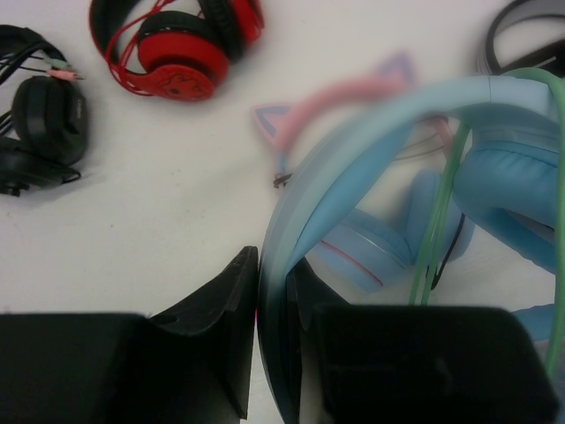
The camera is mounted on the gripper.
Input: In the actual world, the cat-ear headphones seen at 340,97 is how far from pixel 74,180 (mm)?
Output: 294 mm.
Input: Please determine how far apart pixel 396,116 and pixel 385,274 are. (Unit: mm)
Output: 190 mm.
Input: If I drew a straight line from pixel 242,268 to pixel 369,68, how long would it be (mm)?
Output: 329 mm.
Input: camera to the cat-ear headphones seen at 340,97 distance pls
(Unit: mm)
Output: 353 mm.
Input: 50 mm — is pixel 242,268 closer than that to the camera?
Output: No.
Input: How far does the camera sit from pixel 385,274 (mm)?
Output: 280 mm.
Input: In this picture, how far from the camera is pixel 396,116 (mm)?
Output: 113 mm.
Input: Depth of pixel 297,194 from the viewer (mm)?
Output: 115 mm.
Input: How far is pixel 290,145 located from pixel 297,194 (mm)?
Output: 248 mm.
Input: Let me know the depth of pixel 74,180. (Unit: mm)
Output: 365 mm.
